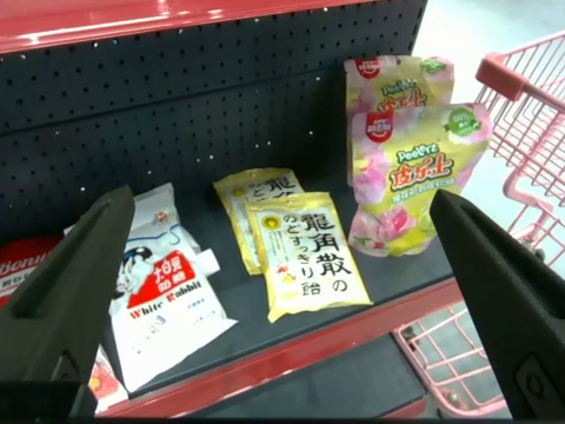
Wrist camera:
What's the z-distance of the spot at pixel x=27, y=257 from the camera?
I'd estimate 19.8in.

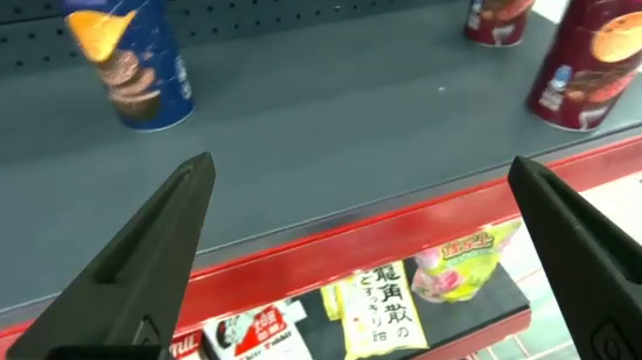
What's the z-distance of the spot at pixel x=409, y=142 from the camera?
I'd estimate 12.3in.

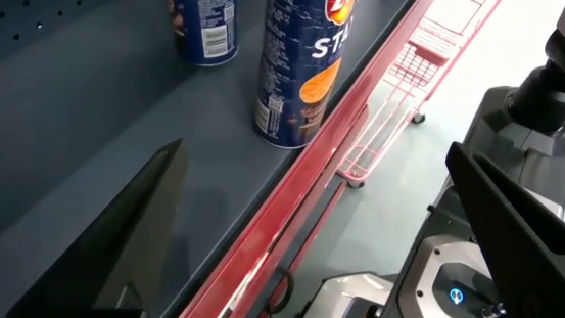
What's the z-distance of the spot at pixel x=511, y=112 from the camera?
I'd estimate 20.5in.

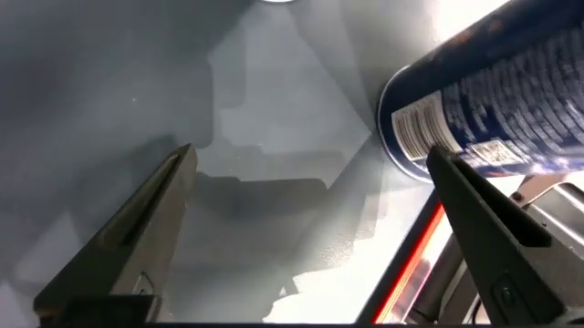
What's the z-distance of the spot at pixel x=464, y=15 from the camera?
I'd estimate 7.0in.

